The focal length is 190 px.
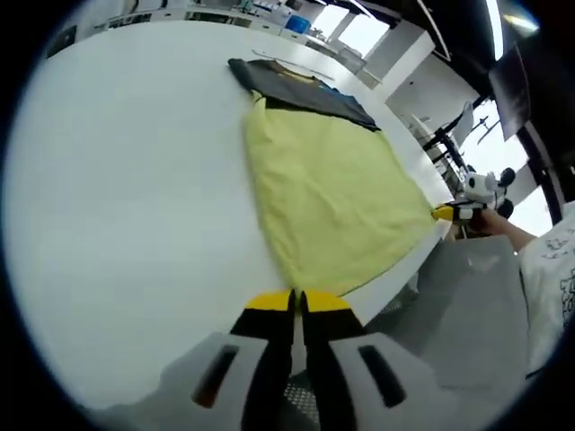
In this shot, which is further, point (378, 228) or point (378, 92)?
point (378, 92)

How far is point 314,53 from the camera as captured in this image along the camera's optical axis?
0.751m

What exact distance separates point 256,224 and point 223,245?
3.0cm

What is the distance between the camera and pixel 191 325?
82mm

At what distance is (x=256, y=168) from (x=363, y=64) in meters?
2.935

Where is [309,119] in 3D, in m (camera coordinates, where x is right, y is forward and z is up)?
(0.020, 0.253, 0.130)

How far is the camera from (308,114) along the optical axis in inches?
10.28

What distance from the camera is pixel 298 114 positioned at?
0.246 meters

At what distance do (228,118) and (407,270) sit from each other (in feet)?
0.903

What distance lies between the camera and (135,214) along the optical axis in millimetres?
93

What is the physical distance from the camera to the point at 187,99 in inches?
6.58

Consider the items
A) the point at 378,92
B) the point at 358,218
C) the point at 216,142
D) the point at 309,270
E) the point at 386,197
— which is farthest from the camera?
the point at 378,92

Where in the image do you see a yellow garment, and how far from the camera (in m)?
[328, 193], 0.187 m

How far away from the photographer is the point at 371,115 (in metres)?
0.466

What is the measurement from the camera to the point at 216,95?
0.635ft

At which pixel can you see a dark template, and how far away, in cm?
(305, 90), 31.0 cm

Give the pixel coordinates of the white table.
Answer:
(127,198)

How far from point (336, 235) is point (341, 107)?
1.022 ft

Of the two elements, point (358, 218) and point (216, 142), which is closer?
point (216, 142)

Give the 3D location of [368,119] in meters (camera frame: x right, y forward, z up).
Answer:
(0.171, 0.386, 0.211)
